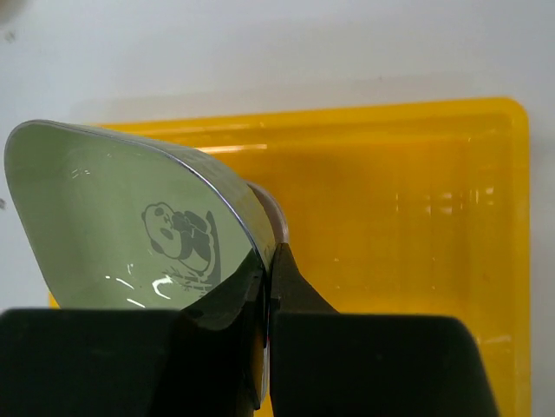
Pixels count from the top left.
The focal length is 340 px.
Tell me how far it is between pixel x=29, y=127 and pixel x=537, y=222. In inches, please. Number only.
Answer: 14.2
How much more distant than pixel x=61, y=138 is pixel x=537, y=222? In inches, please. Number only.
Answer: 5.0
How much deeper does pixel x=500, y=254 sit in the image than pixel x=99, y=229? In inches, please. Number only.
Answer: 2.6
Distance, pixel x=448, y=62 to pixel x=99, y=229? In inches, please. Number only.
Answer: 11.8
Depth estimate for pixel x=448, y=62, please. In inches, please. Number only.
Answer: 11.5
From the camera, how far is pixel x=171, y=200? In inches, please. Number only.
Answer: 6.7
Now find how far pixel x=500, y=254 is from pixel x=171, y=200. In inches, please. Number only.
Answer: 9.5
